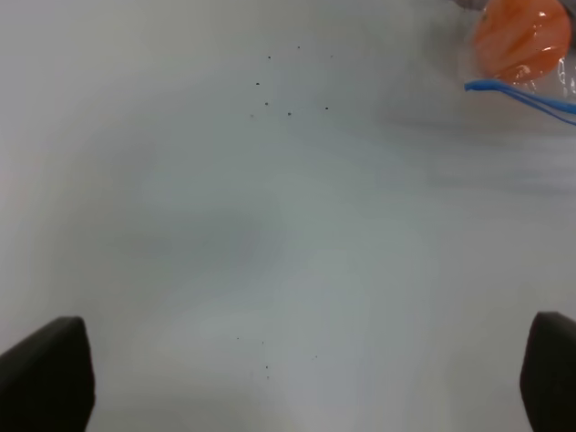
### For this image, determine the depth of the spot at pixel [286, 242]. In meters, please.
About 0.411 meters.

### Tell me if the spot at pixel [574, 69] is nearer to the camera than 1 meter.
Yes

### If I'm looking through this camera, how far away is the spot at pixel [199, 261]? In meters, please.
The spot at pixel [199, 261] sits about 0.406 meters away.

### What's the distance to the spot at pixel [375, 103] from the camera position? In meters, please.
Estimated at 0.484 meters.

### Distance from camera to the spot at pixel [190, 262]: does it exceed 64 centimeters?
No

